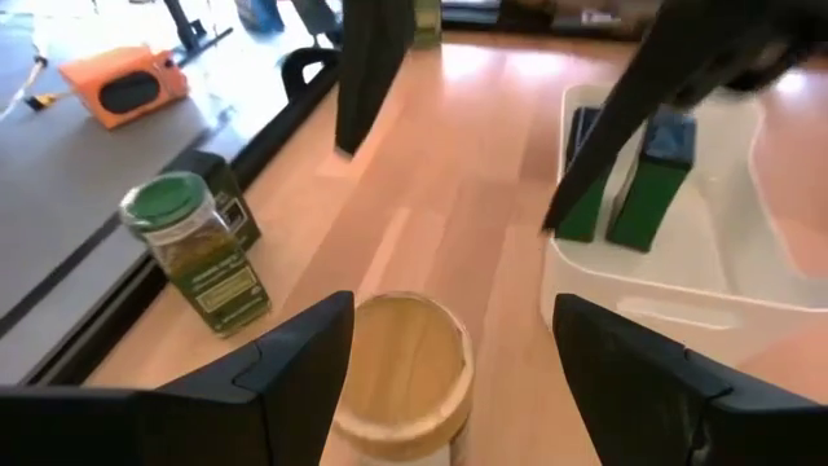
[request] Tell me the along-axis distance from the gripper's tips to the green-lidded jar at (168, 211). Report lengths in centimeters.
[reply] 11.4cm.
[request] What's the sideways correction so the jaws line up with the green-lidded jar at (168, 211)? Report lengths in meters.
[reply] Left by 0.142m.
